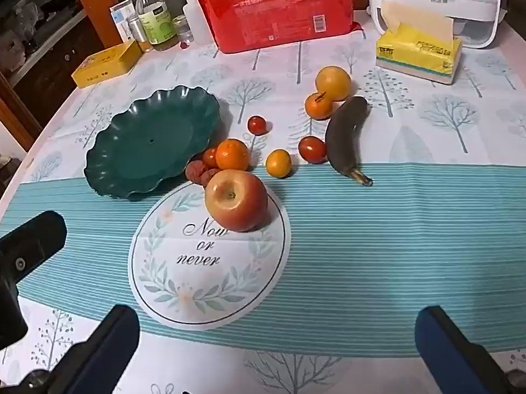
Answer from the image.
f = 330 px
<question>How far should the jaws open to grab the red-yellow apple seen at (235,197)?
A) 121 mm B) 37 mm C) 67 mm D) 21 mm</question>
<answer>C</answer>
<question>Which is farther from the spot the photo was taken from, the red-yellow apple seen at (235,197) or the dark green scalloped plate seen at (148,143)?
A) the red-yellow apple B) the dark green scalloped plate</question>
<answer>B</answer>
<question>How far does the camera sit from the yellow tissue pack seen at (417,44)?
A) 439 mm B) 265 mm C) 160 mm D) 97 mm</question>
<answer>A</answer>
